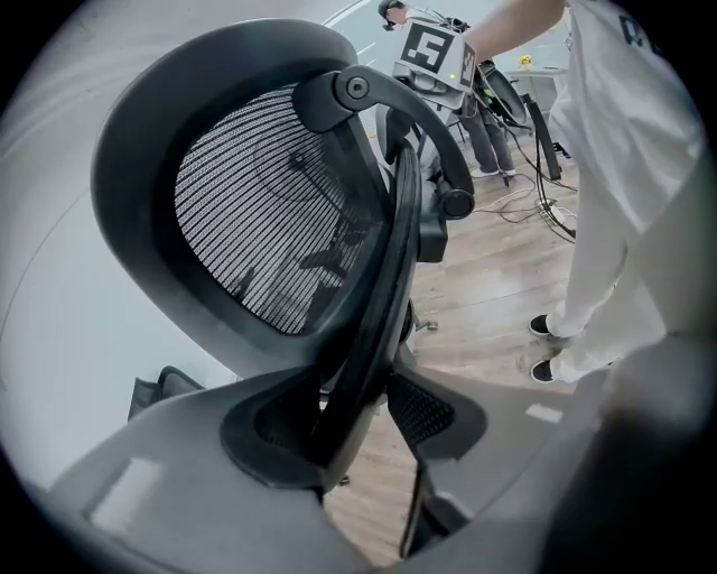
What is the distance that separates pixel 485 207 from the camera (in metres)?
1.026

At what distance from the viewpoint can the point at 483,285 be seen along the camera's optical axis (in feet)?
2.663

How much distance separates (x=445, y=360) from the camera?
0.764 metres

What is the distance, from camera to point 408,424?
0.082m

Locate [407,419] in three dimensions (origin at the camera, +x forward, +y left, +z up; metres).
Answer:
(0.083, -0.030, -0.082)

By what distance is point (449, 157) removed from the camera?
0.200 metres

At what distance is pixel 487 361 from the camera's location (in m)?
0.628

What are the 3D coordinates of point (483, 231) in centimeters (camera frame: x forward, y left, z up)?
(95.6, -84.5, 35.0)

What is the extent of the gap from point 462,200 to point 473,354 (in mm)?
766

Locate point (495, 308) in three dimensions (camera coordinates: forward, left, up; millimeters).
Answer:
(715, -702, -129)

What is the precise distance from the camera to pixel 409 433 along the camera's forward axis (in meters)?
0.080

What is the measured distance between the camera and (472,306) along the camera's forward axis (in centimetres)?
79.9

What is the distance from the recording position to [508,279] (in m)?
0.733
